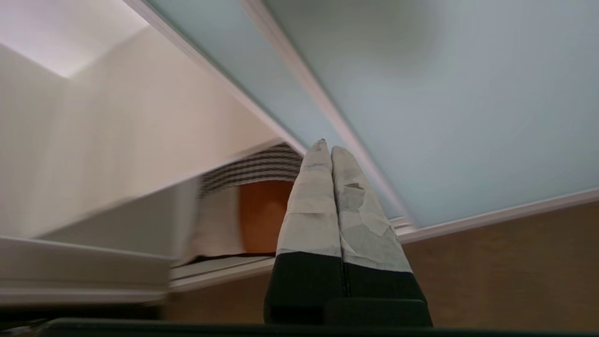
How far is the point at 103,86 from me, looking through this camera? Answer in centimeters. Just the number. 76.4
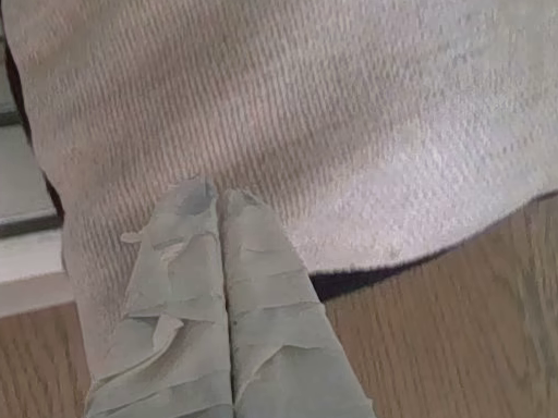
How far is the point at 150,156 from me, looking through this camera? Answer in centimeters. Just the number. 15.3
